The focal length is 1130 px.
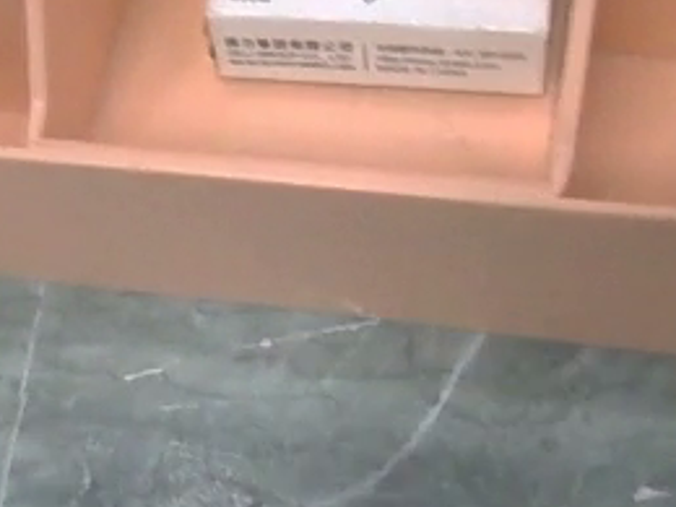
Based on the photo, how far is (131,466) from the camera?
0.19m

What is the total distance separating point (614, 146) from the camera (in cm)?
21.3

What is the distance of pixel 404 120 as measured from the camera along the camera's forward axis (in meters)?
0.19

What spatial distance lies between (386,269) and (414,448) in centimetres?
3.1

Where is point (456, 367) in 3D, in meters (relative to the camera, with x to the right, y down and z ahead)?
(0.020, 0.020, 0.196)

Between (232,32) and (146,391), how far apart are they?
0.207 feet

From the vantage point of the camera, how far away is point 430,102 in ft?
0.63

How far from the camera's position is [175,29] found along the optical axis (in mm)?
203

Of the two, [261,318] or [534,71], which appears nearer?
[534,71]

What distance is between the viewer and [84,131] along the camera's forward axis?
0.19 m

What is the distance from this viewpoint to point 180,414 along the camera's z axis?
0.20m

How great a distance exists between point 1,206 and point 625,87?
117mm

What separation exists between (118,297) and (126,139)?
0.102ft

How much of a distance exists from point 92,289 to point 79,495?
4.0 centimetres

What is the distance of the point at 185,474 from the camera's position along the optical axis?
18.9cm

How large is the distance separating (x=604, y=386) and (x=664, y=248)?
0.04 meters

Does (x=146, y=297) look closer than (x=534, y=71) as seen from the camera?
No

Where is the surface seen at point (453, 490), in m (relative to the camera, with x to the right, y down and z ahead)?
(0.019, 0.039, 0.185)

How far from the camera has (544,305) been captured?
0.613 ft

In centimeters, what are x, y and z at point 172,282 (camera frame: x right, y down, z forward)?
(-3.0, 0.5, 20.1)
